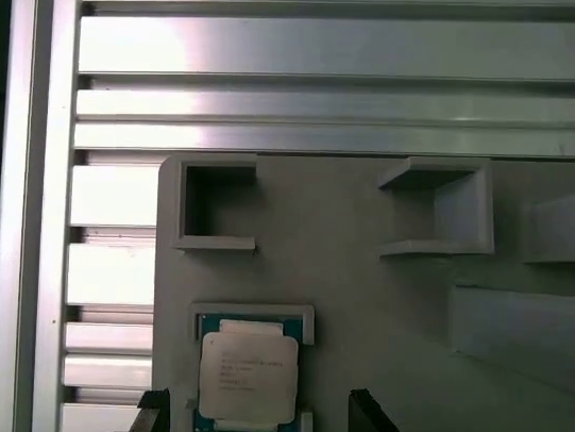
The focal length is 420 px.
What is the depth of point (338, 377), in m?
0.20
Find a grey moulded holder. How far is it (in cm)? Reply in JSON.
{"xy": [441, 193], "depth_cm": 19.6}
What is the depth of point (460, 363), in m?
0.20
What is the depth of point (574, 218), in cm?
17.2
